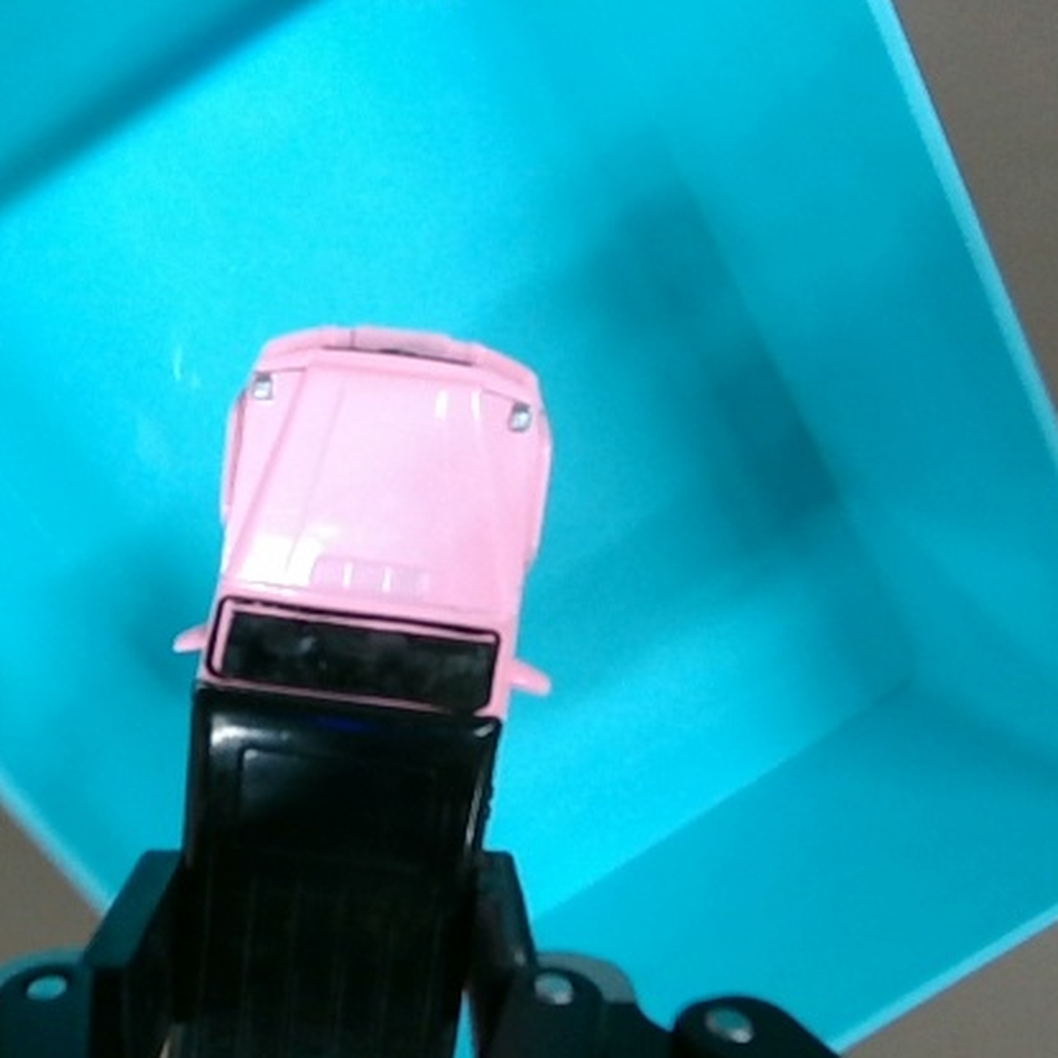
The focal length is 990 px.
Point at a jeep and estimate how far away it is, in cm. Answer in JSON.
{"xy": [386, 513], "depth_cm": 14.4}
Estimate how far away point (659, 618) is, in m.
0.284
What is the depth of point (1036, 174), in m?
0.259
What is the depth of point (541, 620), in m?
0.279
